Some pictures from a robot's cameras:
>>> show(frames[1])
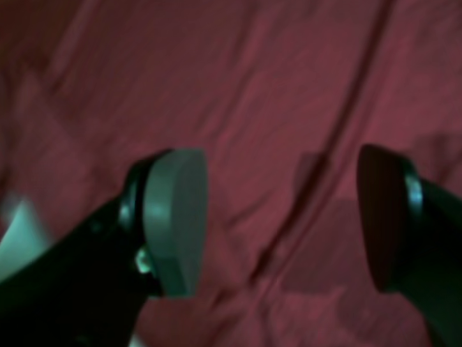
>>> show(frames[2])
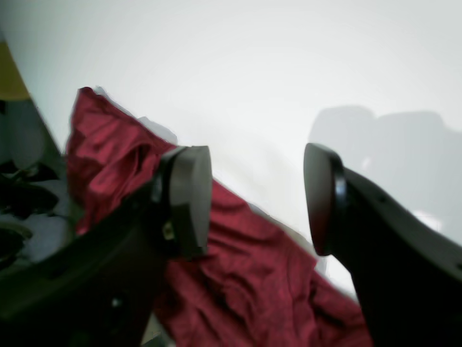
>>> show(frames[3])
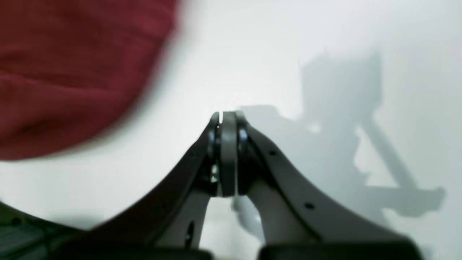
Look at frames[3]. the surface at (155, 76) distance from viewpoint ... 187 millimeters
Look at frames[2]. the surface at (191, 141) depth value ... 301 millimeters
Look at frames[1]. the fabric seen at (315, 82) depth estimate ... 250 millimeters
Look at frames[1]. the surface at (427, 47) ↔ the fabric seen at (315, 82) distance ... 83 millimeters
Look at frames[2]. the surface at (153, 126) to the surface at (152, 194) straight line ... 279 millimeters
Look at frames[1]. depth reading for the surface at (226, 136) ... 263 millimeters
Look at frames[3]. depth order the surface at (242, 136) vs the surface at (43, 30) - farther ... the surface at (43, 30)
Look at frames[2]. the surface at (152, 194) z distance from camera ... 82 millimeters
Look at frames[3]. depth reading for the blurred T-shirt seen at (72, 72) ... 197 millimeters
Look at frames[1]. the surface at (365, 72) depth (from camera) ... 241 millimeters
